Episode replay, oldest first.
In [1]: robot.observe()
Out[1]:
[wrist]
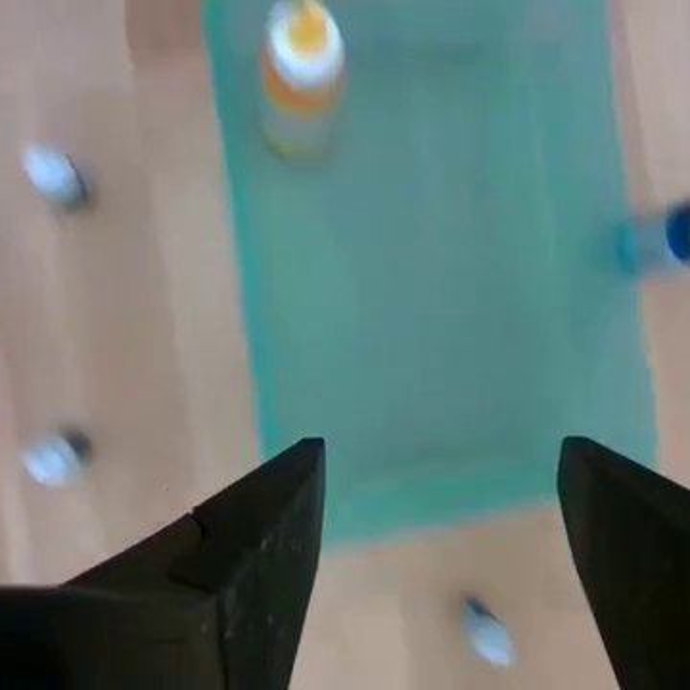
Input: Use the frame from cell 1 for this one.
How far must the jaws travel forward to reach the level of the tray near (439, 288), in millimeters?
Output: ~241 millimetres
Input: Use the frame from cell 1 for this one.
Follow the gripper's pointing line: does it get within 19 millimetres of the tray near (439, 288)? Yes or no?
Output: no
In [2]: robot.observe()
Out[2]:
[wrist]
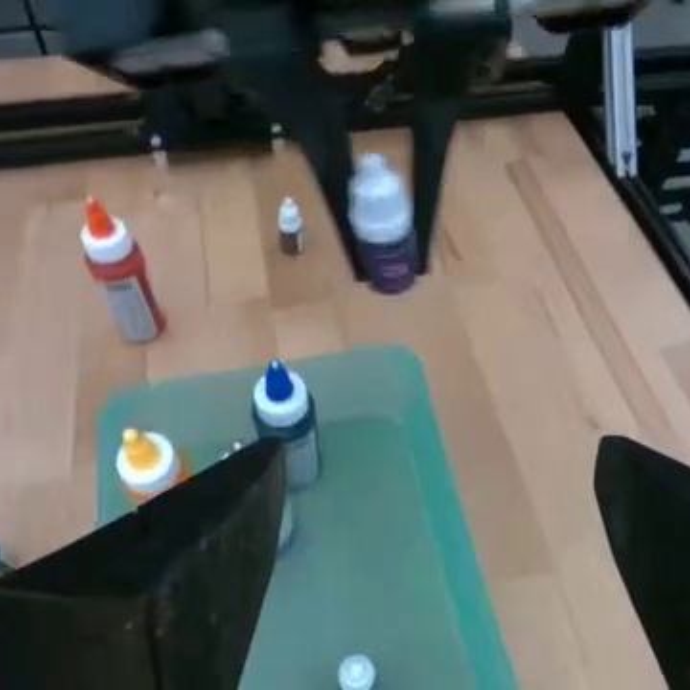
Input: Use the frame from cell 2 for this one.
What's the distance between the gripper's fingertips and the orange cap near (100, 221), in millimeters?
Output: ~339 millimetres
